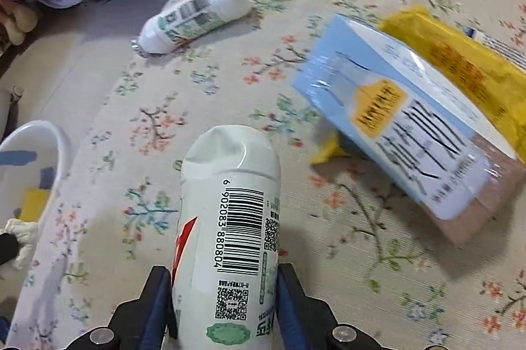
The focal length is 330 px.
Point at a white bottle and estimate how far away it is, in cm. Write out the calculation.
Location: (226, 269)
Opposite edges: (171, 277), (275, 288)
Apparent size = √((275 - 171)² + (288 - 277)²) = 105 px
Actual size ≈ 3.5 cm
Depth = focal length × actual size / apparent size = 330 × 3.5 / 105 = 11.0 cm
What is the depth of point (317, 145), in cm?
18.5
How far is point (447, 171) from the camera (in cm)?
11.1
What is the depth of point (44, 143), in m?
0.394
